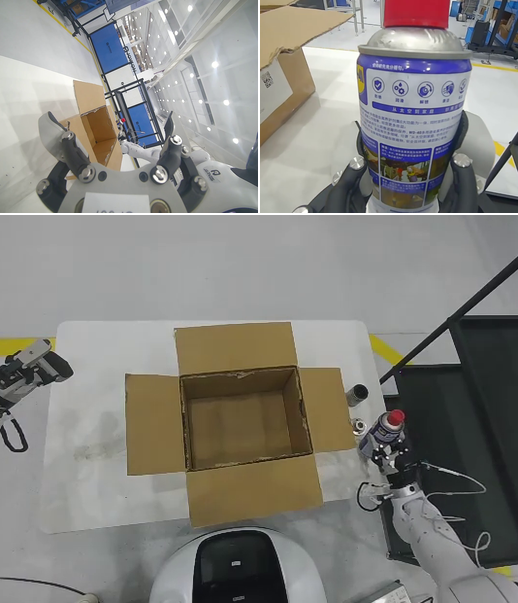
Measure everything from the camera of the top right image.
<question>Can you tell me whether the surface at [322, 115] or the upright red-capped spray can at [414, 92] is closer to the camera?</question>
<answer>That would be the upright red-capped spray can at [414, 92].</answer>
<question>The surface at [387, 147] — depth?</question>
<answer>8.1 centimetres.</answer>
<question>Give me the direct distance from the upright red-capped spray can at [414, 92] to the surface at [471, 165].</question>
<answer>It's about 4.8 centimetres.</answer>
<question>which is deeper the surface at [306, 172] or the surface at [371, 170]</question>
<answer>The surface at [306, 172], it's more distant.</answer>
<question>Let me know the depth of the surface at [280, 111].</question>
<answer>Close to 28.1 centimetres.</answer>
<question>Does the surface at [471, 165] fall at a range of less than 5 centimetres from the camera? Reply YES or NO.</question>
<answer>NO.</answer>
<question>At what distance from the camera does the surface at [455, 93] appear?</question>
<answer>Close to 7.3 centimetres.</answer>
